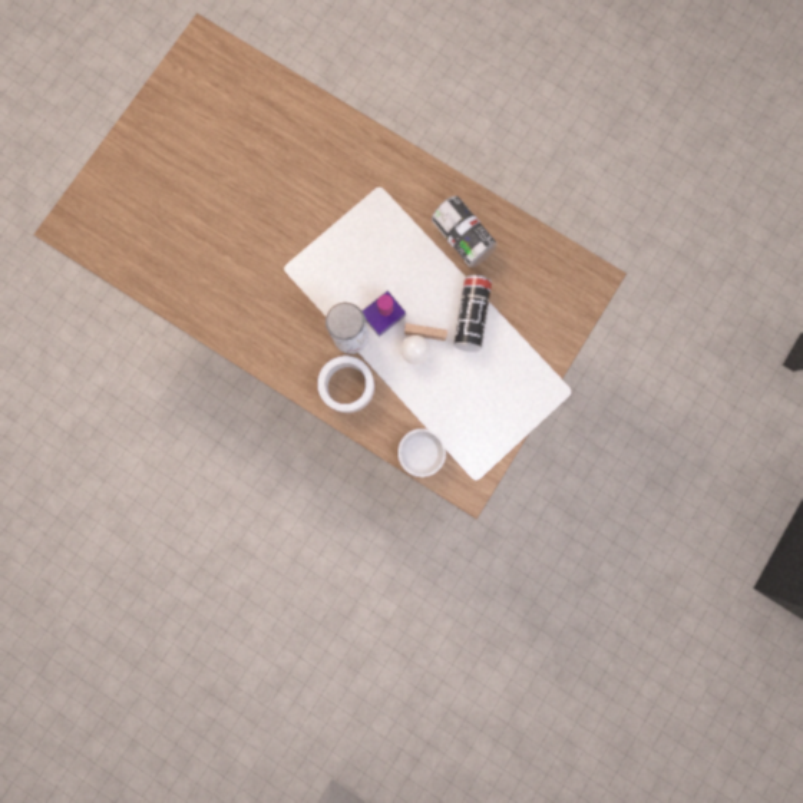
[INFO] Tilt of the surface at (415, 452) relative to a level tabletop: 0 deg
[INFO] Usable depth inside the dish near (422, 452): 0.033 meters
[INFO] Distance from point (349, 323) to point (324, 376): 0.120 meters
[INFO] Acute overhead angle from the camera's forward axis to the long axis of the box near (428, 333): 85 deg
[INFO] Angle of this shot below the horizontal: 84 deg
